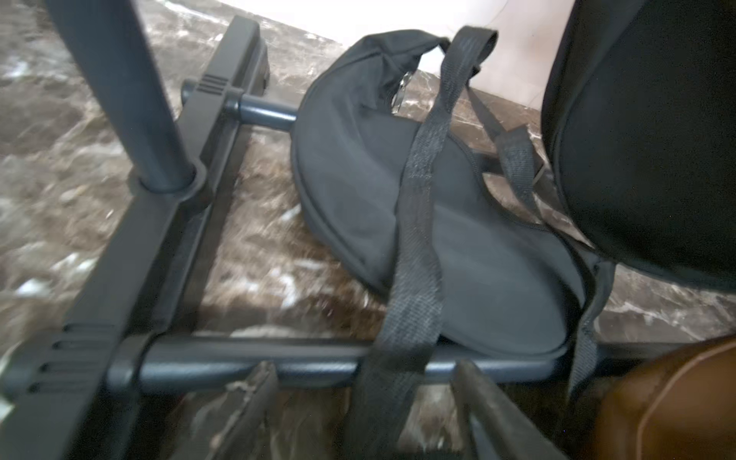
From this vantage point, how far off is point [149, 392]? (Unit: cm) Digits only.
9.1
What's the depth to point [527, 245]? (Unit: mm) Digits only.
173
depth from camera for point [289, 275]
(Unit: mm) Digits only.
157
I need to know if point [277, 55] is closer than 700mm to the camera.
Yes.
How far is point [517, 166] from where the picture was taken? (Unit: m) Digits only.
0.193
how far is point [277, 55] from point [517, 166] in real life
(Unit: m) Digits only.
0.273
